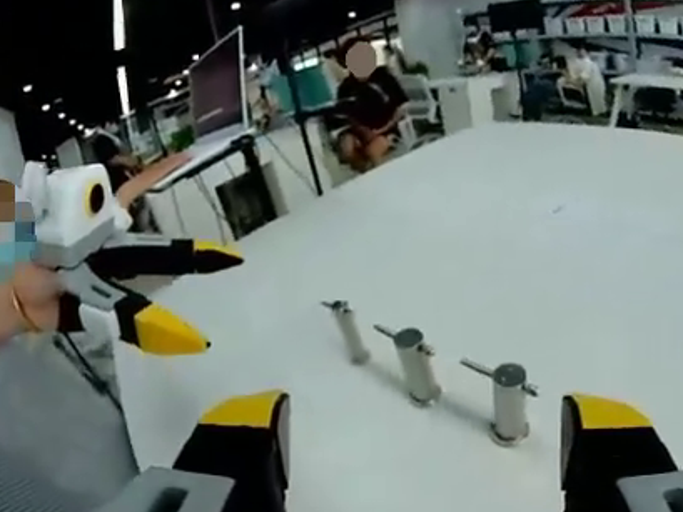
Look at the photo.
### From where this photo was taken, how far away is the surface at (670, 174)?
0.42 meters

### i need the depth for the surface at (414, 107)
3.66 meters

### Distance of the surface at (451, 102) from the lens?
3.27 meters

